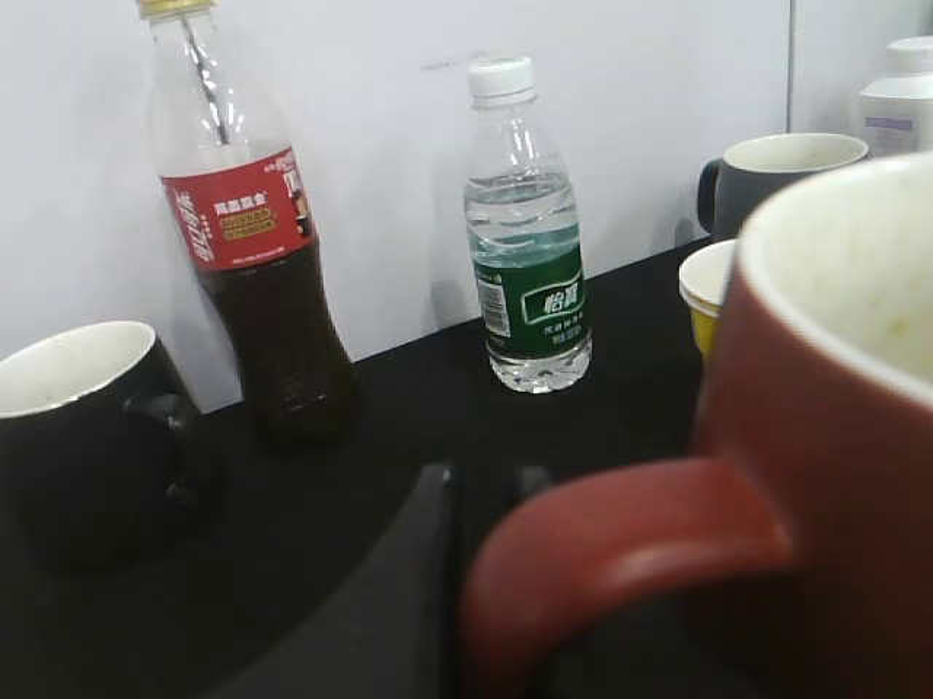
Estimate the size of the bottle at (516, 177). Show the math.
Physical size ≈ 17.4 cm
Opposite edges: (501, 57), (543, 392)
Size in the image = √((543 − 501)² + (392 − 57)²) = 338 px
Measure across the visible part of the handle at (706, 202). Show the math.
Physical size ≈ 4.8 cm
Opposite edges: (703, 228), (712, 160)
Size in the image = √((712 − 703)² + (228 − 160)²) = 69 px
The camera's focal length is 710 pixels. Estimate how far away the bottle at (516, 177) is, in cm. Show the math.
Depth = focal length × physical size ÷ size in the image = 710 × 17.4 ÷ 338 = 36.6 cm
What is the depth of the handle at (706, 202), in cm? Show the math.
Depth = focal length × physical size ÷ size in the image = 710 × 4.8 ÷ 69 = 49.4 cm
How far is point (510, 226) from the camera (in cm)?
35.8
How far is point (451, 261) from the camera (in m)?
0.47
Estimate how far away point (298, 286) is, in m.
0.35
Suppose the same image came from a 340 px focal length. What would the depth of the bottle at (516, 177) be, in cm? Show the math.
Depth = focal length × physical size ÷ size in the image = 340 × 17.4 ÷ 338 = 17.5 cm
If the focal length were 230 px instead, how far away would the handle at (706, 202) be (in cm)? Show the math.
Depth = focal length × physical size ÷ size in the image = 230 × 4.8 ÷ 69 = 16.0 cm
